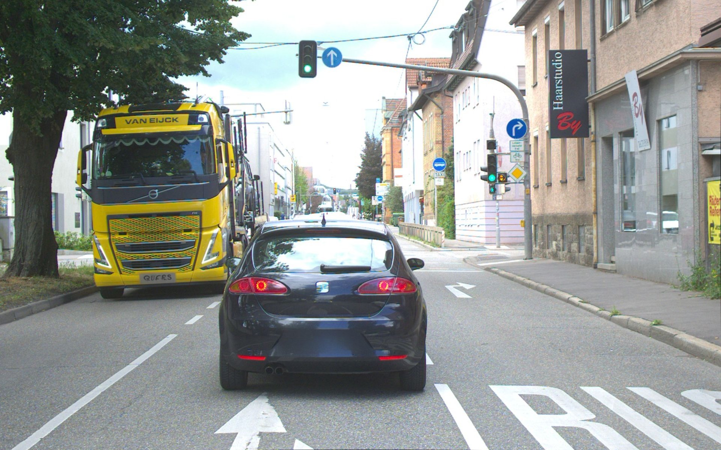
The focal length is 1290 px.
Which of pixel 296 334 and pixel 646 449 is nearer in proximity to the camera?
pixel 646 449

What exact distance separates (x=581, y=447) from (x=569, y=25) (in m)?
26.6

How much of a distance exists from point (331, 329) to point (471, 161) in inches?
2080

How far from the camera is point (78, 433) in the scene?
908cm

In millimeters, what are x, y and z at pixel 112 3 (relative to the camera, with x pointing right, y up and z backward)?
(-4861, 4276, -25507)

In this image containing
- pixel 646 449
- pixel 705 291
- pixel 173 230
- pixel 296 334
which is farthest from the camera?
pixel 173 230

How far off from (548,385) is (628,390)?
74cm

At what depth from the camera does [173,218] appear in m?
23.9

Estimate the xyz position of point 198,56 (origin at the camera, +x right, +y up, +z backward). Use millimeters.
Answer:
(-3275, 3354, -26376)

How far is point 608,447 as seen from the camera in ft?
28.0

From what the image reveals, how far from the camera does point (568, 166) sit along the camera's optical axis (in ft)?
113

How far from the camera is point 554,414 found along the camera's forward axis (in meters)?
9.85

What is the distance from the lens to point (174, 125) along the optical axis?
24.1 metres

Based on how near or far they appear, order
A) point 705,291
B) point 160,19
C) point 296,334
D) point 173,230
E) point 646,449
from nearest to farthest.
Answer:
point 646,449 → point 296,334 → point 705,291 → point 173,230 → point 160,19

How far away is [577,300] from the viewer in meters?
21.9

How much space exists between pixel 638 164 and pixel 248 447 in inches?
785

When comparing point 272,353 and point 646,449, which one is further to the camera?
point 272,353

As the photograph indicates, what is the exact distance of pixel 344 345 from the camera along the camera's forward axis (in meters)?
9.98

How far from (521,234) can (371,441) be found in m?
43.8

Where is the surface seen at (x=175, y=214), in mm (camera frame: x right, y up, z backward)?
(-3399, 107, -23894)

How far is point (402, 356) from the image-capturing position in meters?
10.1

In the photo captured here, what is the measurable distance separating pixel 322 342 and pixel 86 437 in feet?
6.52
